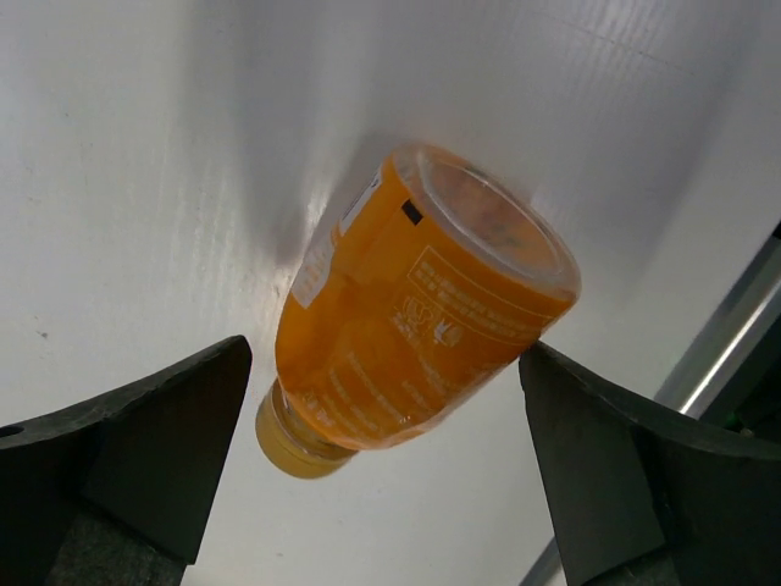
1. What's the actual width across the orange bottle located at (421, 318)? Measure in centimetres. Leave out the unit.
5.8
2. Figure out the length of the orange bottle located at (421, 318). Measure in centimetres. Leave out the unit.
11.5
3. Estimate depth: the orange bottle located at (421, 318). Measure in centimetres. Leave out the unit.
11.2
